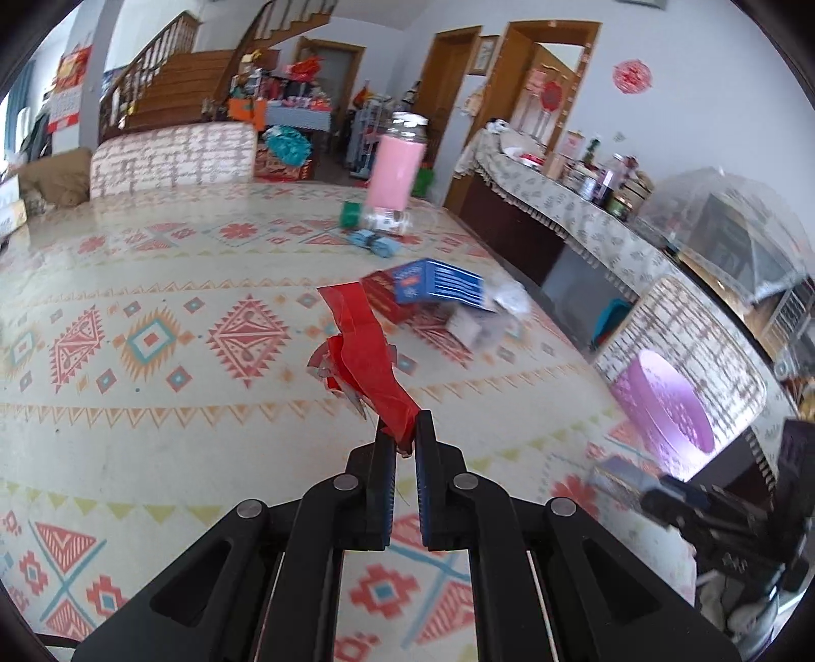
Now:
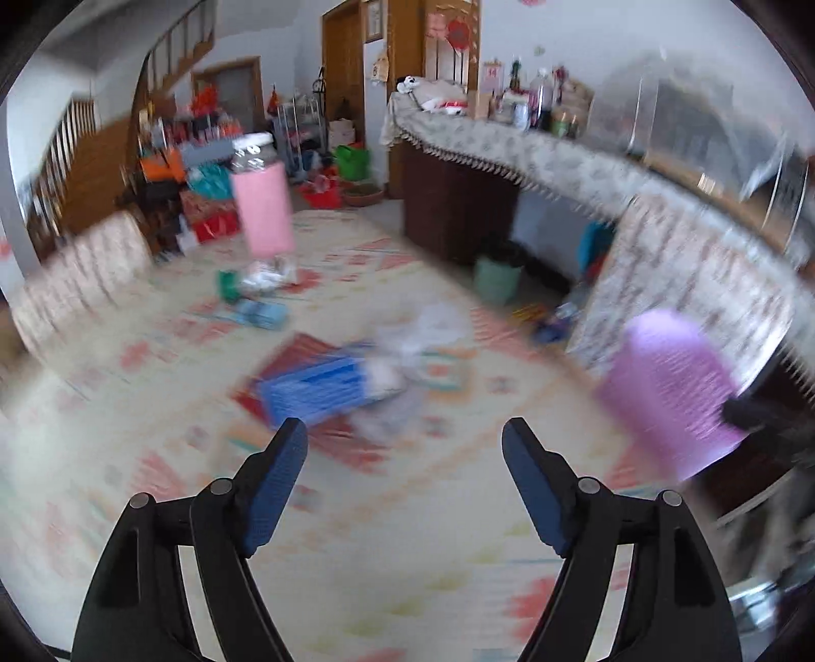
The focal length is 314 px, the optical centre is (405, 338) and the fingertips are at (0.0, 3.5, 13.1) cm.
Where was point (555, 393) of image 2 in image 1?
[582, 369]
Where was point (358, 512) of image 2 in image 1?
[447, 386]
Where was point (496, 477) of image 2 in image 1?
[544, 398]
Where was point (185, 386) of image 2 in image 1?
[300, 266]
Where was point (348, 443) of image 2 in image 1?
[443, 341]
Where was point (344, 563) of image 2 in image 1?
[434, 417]
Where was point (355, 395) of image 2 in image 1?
[475, 297]
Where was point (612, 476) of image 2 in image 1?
[613, 430]
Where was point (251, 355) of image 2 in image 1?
[366, 266]
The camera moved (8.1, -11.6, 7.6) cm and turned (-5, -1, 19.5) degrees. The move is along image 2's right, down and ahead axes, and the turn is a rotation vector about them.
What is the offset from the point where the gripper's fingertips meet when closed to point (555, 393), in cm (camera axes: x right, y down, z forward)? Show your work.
Same point in image 1: (582, 369)
Lens distortion: too large to triangulate
Depth: about 25.6 cm
Right of the camera: about 13.5 cm
Down from the camera: about 4.9 cm
Offset = (right, down, depth) - fingertips = (13.5, 4.9, 25.6) - (0.0, 3.5, 13.1) = (13.5, 1.4, 12.5) cm
Between the fingers? no
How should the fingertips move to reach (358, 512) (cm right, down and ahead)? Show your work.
Same point in image 1: (447, 386)
Lens distortion: too large to triangulate
Depth: about 18.7 cm
Right of the camera: about -3.2 cm
Down from the camera: about 11.8 cm
Offset = (right, down, depth) - fingertips = (-3.2, 11.8, 18.7) - (0.0, 3.5, 13.1) = (-3.2, 8.3, 5.6) cm
Between the fingers? no
